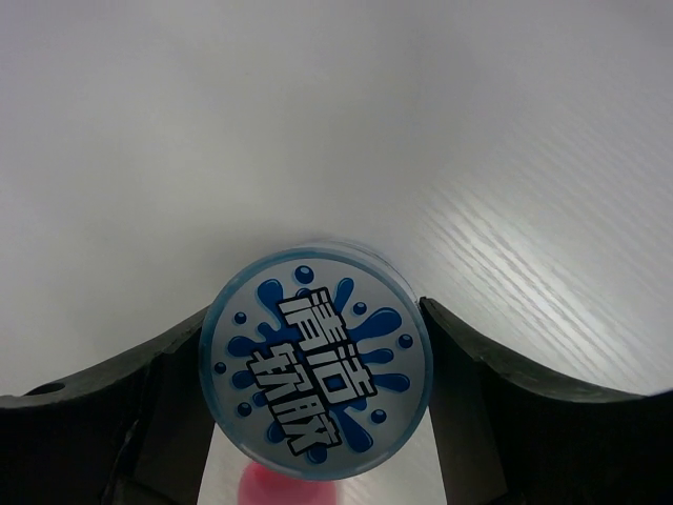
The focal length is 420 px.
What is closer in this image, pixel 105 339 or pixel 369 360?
pixel 369 360

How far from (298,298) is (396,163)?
0.115m

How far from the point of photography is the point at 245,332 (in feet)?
0.362

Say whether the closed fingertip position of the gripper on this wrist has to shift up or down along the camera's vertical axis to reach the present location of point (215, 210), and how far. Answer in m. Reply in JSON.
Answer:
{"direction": "up", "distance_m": 0.041}

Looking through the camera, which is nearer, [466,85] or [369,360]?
[369,360]

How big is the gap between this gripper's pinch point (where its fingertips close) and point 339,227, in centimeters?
6.2

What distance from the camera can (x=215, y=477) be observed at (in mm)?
200

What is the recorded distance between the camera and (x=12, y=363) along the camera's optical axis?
0.204m

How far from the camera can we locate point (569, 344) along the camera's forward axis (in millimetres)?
198

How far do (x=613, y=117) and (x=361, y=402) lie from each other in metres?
0.190

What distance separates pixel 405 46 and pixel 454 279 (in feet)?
0.384

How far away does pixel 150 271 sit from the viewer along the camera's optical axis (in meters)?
0.203

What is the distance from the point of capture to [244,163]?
0.204 meters

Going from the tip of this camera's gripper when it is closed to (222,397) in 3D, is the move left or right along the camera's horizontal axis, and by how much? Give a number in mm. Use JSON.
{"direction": "left", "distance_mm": 26}

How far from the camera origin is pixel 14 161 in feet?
0.678

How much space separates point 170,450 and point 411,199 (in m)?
0.150

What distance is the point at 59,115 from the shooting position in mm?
207

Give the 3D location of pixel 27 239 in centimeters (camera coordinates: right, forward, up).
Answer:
(-15.5, 20.5, 0.8)

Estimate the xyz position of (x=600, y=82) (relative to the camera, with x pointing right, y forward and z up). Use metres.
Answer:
(0.129, 0.202, 0.085)

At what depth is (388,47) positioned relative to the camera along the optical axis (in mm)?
204

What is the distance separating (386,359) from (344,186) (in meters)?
0.112

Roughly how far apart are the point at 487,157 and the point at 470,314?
7.6cm

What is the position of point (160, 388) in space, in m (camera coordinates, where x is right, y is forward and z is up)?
(-0.038, 0.087, -0.028)

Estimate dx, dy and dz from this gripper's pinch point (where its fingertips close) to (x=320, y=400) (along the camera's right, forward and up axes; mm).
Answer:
(0, -37, -20)
